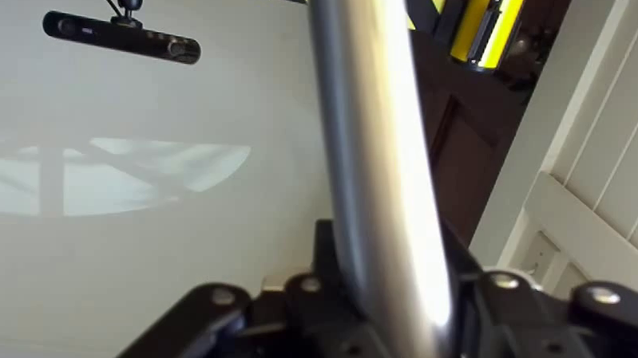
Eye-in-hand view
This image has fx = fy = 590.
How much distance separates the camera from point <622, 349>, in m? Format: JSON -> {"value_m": 0.12}
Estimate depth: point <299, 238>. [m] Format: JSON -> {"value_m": 2.41}
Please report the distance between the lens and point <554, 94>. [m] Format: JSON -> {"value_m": 1.06}
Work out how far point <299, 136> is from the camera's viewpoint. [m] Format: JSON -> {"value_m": 2.21}
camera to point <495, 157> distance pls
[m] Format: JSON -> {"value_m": 1.29}
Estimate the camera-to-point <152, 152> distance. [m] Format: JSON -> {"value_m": 2.17}
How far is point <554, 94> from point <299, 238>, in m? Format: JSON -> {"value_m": 1.48}
